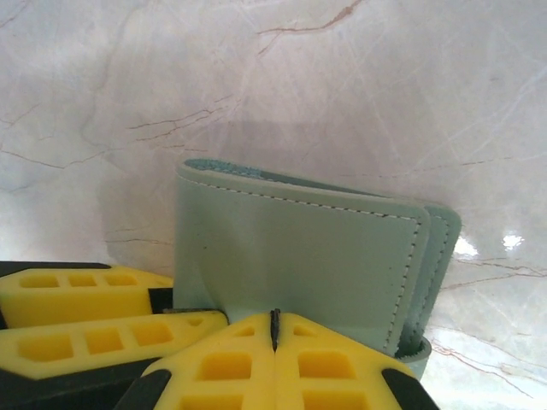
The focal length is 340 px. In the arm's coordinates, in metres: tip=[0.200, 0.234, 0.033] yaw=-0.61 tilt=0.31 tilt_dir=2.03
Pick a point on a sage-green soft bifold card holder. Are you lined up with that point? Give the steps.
Sage-green soft bifold card holder: pixel (350, 260)
Where the gripper would land: (294, 286)
Error right in the image ≈ 0.020 m
Error up in the image ≈ 0.022 m
Image right, in the arm's axes = (cos(yaw), sin(yaw)) = (cos(-0.61), sin(-0.61)) = (0.820, -0.573)
Image up, in the arm's axes = (-sin(yaw), cos(yaw)) = (0.573, 0.820)
Move = error right · image right + error up · image up = 0.020 · (0.820, -0.573) + 0.022 · (0.573, 0.820) = (0.029, 0.007) m
New position = tip + move = (0.200, 0.234) + (0.029, 0.007) = (0.229, 0.241) m
Distance to move = √(0.029² + 0.007²) = 0.030 m
Lined up (within 0.02 m)? 0.030 ≥ 0.02, so no
